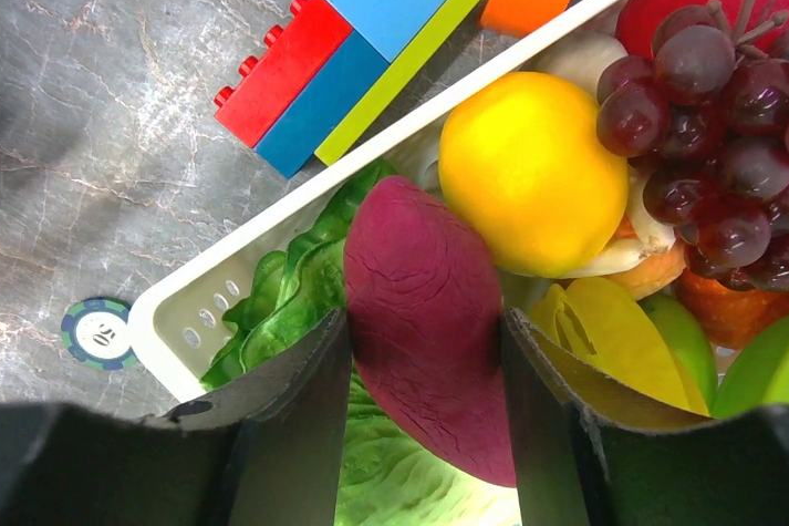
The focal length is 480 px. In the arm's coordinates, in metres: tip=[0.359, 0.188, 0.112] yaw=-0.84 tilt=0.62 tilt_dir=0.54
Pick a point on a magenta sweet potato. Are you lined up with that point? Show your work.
Magenta sweet potato: at (419, 276)
Spot straight below the gripper: (427, 315)
Gap right in the image: about -0.005 m
Gap up in the image: about 0.019 m
Image right, in the arm's axes = (cos(yaw), sin(yaw)) = (cos(-0.84), sin(-0.84)) = (0.667, -0.745)
Image up, in the arm's axes = (-sin(yaw), cos(yaw)) = (0.745, 0.667)
Move = gap right * image right + gap up * image up = -0.005 * (0.667, -0.745) + 0.019 * (0.745, 0.667) = (0.011, 0.016) m
Target = tip + move = (0.359, 0.188) + (0.011, 0.016) = (0.370, 0.204) m
Length of the move = sqrt(0.011^2 + 0.016^2) = 0.019 m
Lined up (within 0.02 m)? 0.019 < 0.02, so yes
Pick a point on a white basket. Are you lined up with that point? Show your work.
White basket: at (178, 332)
Spot straight below the gripper: (427, 315)
Gap right in the image: about -0.086 m
Gap up in the image: about -0.014 m
Image right, in the arm's axes = (cos(yaw), sin(yaw)) = (cos(-0.84), sin(-0.84)) = (0.667, -0.745)
Image up, in the arm's axes = (-sin(yaw), cos(yaw)) = (0.745, 0.667)
Move = gap right * image right + gap up * image up = -0.086 * (0.667, -0.745) + (-0.014) * (0.745, 0.667) = (-0.068, 0.055) m
Target = tip + move = (0.359, 0.188) + (-0.068, 0.055) = (0.291, 0.243) m
Length of the move = sqrt((-0.068)^2 + 0.055^2) = 0.087 m
Lined up (within 0.02 m)? 0.087 >= 0.02, so no
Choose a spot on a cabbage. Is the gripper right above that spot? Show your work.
Cabbage: at (401, 490)
Spot straight below the gripper: (427, 315)
Gap right in the image: about -0.010 m
Gap up in the image: about -0.064 m
Image right, in the arm's axes = (cos(yaw), sin(yaw)) = (cos(-0.84), sin(-0.84)) = (0.667, -0.745)
Image up, in the arm's axes = (-sin(yaw), cos(yaw)) = (0.745, 0.667)
Move = gap right * image right + gap up * image up = -0.010 * (0.667, -0.745) + (-0.064) * (0.745, 0.667) = (-0.054, -0.035) m
Target = tip + move = (0.359, 0.188) + (-0.054, -0.035) = (0.305, 0.153) m
Length of the move = sqrt((-0.054)^2 + (-0.035)^2) = 0.064 m
Lined up (within 0.02 m)? 0.064 >= 0.02, so no
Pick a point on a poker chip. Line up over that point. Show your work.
Poker chip: at (94, 327)
Spot straight below the gripper: (427, 315)
Gap right in the image: about -0.157 m
Gap up in the image: about -0.040 m
Image right, in the arm's axes = (cos(yaw), sin(yaw)) = (cos(-0.84), sin(-0.84)) = (0.667, -0.745)
Image up, in the arm's axes = (-sin(yaw), cos(yaw)) = (0.745, 0.667)
Move = gap right * image right + gap up * image up = -0.157 * (0.667, -0.745) + (-0.040) * (0.745, 0.667) = (-0.135, 0.090) m
Target = tip + move = (0.359, 0.188) + (-0.135, 0.090) = (0.224, 0.278) m
Length of the move = sqrt((-0.135)^2 + 0.090^2) = 0.162 m
Lined up already (within 0.02 m)? 0.162 >= 0.02, so no
